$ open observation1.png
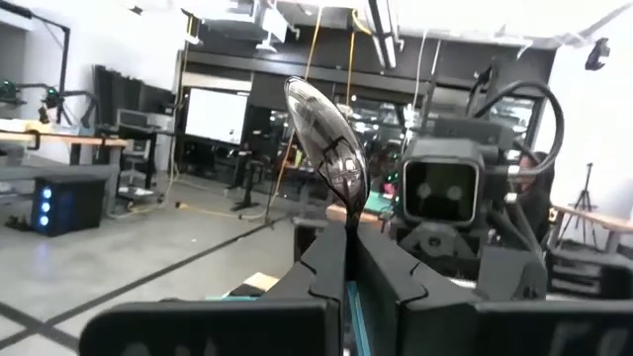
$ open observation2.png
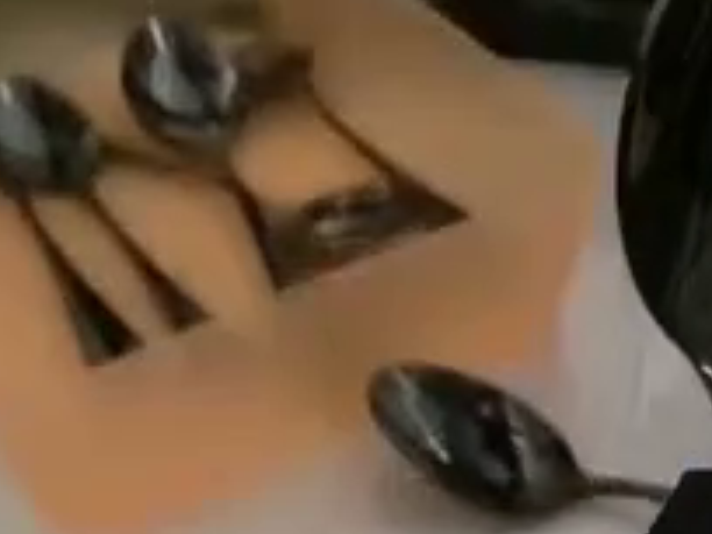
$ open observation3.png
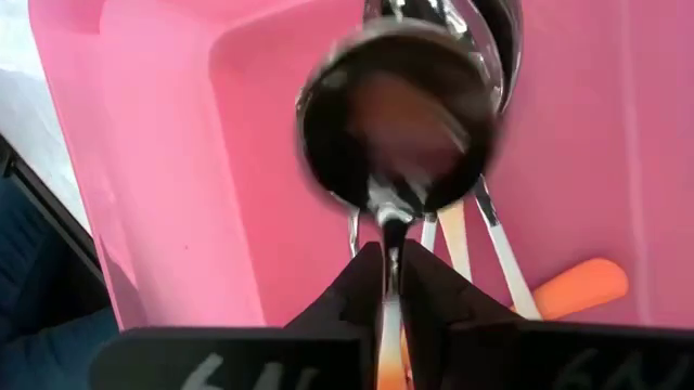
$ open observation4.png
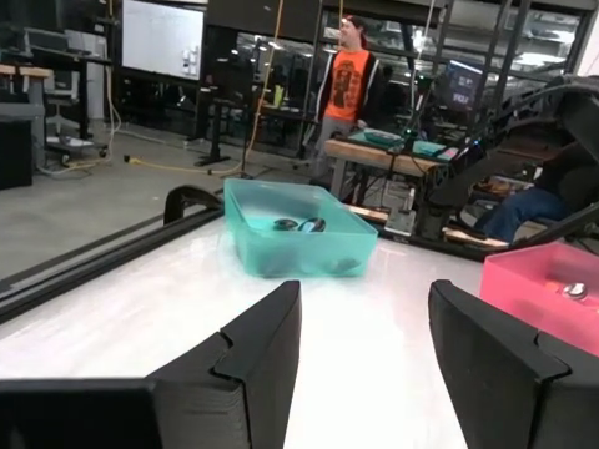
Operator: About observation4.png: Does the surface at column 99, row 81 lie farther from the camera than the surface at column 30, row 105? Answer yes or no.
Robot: Yes.
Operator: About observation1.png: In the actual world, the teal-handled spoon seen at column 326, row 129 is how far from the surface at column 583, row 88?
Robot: It comes to 17.1 feet.
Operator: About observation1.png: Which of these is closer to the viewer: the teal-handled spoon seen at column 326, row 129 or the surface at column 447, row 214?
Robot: The teal-handled spoon seen at column 326, row 129, I think.
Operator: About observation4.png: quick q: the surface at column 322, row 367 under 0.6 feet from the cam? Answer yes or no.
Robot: No.
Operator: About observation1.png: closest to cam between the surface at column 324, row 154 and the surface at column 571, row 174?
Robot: Going with the surface at column 324, row 154.
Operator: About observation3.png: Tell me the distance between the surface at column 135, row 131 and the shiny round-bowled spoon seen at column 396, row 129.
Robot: Straight line: 0.6 feet.
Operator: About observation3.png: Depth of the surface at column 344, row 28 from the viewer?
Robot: Maybe 0.5 feet.
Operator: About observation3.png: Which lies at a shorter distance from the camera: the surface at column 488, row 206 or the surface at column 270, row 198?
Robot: That would be the surface at column 488, row 206.
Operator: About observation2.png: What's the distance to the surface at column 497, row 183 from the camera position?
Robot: Roughly 1.3 feet from the viewpoint.
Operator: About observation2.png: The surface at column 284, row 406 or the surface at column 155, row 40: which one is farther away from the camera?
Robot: The surface at column 155, row 40, I'd say.
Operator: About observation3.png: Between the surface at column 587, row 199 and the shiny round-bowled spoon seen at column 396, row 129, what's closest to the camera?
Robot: That's the shiny round-bowled spoon seen at column 396, row 129.
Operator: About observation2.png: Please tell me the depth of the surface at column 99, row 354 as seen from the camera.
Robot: Somewhere near 1.2 feet.
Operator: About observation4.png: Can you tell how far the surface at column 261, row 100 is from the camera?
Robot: Maybe 13.5 feet.
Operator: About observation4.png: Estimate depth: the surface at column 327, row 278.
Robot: Estimated at 1.8 feet.
